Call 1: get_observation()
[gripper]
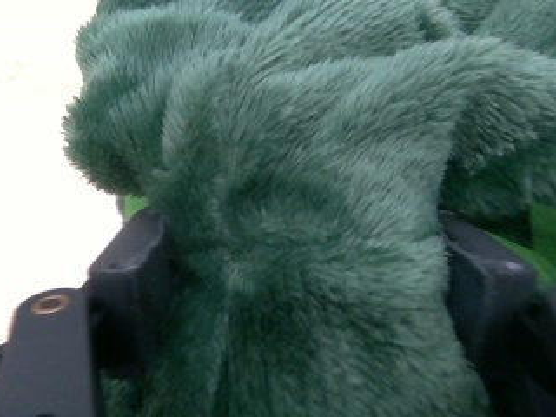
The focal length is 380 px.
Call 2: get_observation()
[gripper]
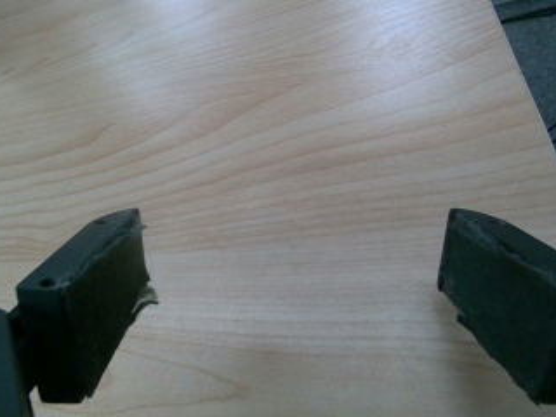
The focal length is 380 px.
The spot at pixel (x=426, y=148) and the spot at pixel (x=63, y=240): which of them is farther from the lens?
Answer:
spot at pixel (x=63, y=240)
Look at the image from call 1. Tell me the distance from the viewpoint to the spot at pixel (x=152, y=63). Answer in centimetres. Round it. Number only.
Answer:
9
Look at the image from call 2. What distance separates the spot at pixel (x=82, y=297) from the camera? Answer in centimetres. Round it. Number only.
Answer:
7
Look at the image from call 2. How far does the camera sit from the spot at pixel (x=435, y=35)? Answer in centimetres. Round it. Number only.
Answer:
17
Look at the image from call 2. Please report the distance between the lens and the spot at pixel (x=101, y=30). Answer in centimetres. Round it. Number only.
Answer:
29
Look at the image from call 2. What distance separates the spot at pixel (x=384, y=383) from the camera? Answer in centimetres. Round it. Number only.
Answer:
11
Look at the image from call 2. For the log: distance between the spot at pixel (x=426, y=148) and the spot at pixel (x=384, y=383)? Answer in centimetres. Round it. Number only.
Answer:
8
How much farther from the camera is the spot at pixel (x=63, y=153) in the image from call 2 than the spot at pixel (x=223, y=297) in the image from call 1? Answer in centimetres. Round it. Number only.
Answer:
13
